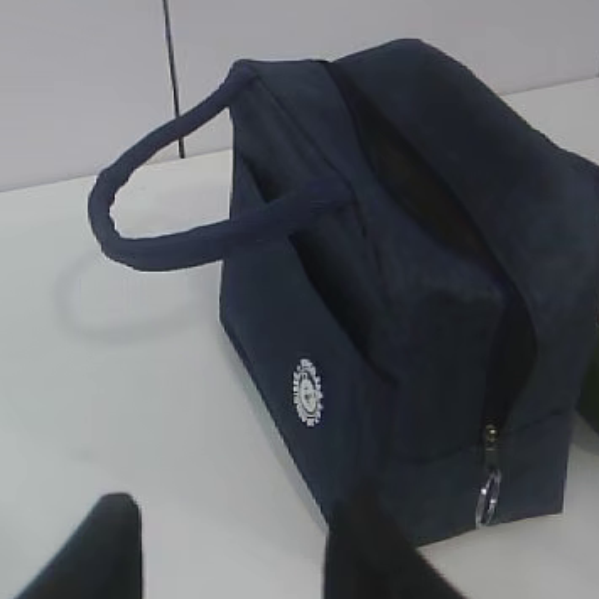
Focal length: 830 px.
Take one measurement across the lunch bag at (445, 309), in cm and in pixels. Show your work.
Actual span ≈ 25.7 cm
Opposite edges: (238, 61), (567, 454)
Span in the image = √((567 - 238)² + (454 - 61)²) = 513 px
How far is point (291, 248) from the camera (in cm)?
41.2
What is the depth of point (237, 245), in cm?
36.3
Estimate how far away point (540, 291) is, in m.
0.34
